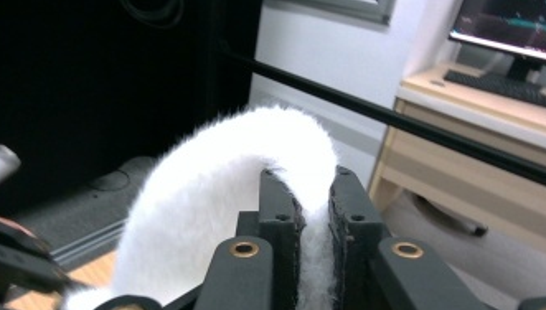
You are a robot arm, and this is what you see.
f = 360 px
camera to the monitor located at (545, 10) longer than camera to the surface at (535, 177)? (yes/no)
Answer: yes
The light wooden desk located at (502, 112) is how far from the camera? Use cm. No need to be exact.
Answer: Estimated at 112 centimetres.
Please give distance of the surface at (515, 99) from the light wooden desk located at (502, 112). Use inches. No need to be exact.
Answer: approx 8 inches
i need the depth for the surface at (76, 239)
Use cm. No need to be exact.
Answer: Estimated at 146 centimetres.
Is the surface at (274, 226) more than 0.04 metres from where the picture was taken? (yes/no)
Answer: yes
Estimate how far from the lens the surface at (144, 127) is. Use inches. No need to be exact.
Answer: Its depth is about 69 inches.
